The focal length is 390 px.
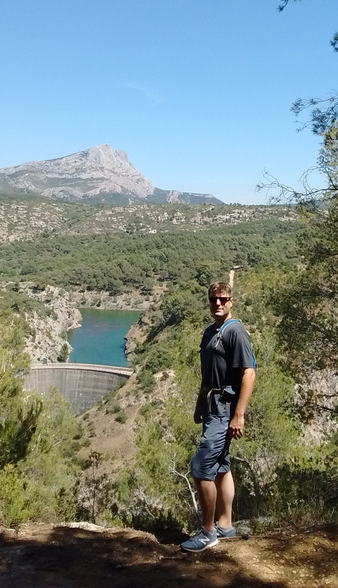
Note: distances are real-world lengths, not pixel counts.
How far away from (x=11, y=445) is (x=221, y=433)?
4.32 metres

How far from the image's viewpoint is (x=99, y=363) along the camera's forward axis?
38656 mm

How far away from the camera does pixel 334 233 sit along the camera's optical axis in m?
4.62

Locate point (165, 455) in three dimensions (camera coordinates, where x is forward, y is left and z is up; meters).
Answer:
(7.11, 0.07, -2.98)

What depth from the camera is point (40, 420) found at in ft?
22.8

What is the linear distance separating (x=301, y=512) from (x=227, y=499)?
855 mm

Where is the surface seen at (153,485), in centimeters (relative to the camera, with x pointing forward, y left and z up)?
(709, 29, -353)

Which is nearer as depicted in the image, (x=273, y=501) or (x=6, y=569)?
(x=6, y=569)

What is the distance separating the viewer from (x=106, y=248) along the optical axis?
79688 millimetres

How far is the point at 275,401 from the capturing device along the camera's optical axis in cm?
658

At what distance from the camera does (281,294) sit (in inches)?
206

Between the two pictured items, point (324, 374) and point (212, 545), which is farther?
point (324, 374)

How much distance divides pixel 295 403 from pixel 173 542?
319 cm

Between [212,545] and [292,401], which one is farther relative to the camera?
[292,401]

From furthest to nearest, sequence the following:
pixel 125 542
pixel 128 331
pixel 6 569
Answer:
pixel 128 331, pixel 125 542, pixel 6 569

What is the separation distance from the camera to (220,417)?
89.3 inches

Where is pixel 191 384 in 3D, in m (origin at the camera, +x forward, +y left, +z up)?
(7.12, -0.41, -1.67)

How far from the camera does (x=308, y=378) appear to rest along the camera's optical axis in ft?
17.2

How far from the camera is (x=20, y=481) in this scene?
4.46 m

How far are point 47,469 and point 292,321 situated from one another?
5587mm

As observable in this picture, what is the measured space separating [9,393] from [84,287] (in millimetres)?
60021

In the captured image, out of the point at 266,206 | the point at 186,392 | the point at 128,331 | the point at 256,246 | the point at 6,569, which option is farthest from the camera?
the point at 256,246

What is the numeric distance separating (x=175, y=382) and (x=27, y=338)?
807 inches
